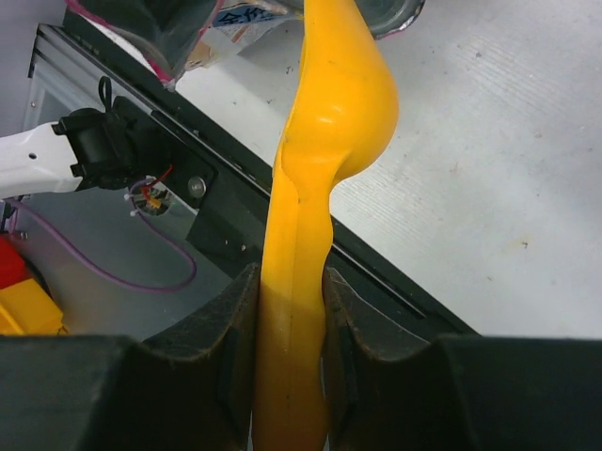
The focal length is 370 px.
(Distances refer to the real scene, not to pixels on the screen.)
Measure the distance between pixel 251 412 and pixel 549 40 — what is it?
0.38 m

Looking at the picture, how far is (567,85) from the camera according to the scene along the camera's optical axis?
323 millimetres

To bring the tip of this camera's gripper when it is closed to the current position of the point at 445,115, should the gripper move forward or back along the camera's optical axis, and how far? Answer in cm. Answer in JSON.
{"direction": "forward", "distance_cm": 22.1}

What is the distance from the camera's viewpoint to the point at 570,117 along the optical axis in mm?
327

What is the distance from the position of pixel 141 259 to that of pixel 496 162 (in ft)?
1.73

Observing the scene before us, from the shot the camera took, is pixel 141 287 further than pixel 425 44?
Yes

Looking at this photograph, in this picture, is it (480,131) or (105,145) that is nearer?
(480,131)

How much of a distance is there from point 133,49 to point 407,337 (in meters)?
0.58

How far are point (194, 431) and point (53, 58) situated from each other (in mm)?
711

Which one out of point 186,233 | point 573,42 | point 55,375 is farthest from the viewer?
point 186,233

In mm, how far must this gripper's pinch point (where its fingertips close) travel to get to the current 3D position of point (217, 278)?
419

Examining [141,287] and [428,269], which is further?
[141,287]

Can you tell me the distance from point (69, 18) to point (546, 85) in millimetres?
647

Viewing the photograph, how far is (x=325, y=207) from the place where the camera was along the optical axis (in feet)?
0.42

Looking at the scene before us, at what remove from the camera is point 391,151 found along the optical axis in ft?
1.32

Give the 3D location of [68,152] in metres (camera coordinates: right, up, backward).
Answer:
(-0.244, 0.076, -0.387)

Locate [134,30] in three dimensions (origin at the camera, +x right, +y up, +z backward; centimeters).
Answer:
(-8.4, 9.9, -18.7)

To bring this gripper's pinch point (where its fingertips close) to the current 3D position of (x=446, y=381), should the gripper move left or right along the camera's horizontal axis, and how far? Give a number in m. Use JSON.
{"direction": "right", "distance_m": 0.016}

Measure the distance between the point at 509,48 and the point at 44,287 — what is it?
86.4cm

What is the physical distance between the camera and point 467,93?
1.172ft

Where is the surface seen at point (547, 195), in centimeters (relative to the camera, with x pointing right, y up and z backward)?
(23.7, 2.7, -34.9)

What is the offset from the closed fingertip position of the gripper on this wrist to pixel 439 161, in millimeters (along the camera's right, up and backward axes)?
(149, 84, -233)

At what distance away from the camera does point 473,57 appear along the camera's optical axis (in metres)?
0.35

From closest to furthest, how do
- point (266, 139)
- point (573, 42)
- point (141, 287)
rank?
point (573, 42) → point (266, 139) → point (141, 287)

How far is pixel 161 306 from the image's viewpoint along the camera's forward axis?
61.2 centimetres

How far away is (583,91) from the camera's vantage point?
319 millimetres

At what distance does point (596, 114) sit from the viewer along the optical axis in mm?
319
